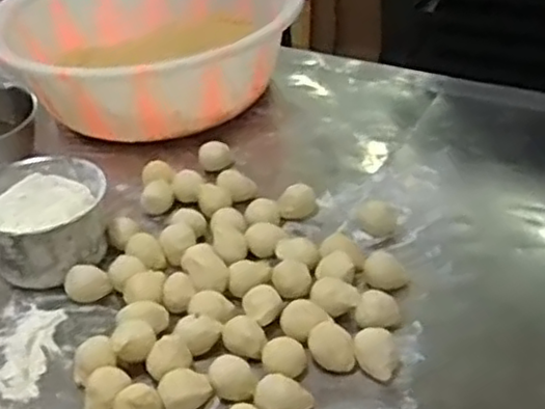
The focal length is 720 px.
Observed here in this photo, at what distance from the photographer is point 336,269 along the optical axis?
77.3 cm

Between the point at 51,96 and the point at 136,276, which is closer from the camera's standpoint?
the point at 136,276

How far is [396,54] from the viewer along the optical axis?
2356 mm

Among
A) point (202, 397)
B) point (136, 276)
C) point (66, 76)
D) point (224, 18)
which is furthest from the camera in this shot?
point (224, 18)

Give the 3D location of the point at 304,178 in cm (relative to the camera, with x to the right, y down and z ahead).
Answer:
(4.2, -3.4, 92.9)

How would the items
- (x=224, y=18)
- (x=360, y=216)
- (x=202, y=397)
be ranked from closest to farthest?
1. (x=202, y=397)
2. (x=360, y=216)
3. (x=224, y=18)

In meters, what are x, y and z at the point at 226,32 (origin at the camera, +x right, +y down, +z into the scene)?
(-0.081, -0.306, 1.274)

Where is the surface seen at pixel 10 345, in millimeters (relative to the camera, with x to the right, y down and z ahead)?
(-273, 147, 743)

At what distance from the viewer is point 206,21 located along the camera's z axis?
50.41 inches

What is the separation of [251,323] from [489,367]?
9.45 inches

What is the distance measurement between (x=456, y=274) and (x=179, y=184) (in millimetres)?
363

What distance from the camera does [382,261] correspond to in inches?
30.97

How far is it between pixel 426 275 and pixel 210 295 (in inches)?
9.44

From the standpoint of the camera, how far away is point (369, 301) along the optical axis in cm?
73.2

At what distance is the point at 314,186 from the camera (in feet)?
3.008

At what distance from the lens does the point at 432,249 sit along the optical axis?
0.827 metres

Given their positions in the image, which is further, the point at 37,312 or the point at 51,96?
the point at 51,96

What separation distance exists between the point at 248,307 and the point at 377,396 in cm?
15.9

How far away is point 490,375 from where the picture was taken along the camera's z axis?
0.710 m

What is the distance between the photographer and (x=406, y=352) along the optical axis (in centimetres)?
71.7

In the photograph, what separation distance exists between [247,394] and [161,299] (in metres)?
0.153

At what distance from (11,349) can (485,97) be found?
2.405ft

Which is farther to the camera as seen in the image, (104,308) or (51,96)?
(51,96)
